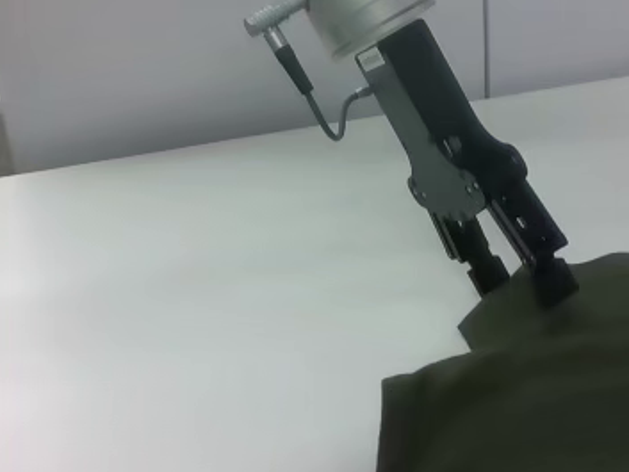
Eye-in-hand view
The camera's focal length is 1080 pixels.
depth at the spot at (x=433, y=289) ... 617 millimetres.
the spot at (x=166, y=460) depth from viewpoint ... 493 millimetres.
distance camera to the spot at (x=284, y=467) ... 480 millimetres.
